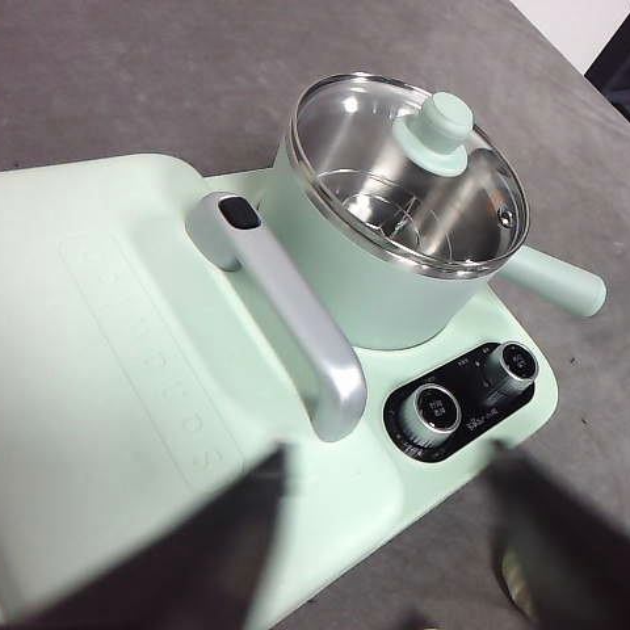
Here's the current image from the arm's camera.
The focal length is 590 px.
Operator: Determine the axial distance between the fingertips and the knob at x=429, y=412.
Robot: 19.8 centimetres
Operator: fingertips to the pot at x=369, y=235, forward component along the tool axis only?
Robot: 19.5 centimetres
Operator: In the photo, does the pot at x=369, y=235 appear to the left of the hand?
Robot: yes
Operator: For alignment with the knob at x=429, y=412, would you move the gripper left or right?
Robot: right
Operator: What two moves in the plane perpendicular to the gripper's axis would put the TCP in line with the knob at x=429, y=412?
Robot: right by 2.1 centimetres / down by 10.2 centimetres
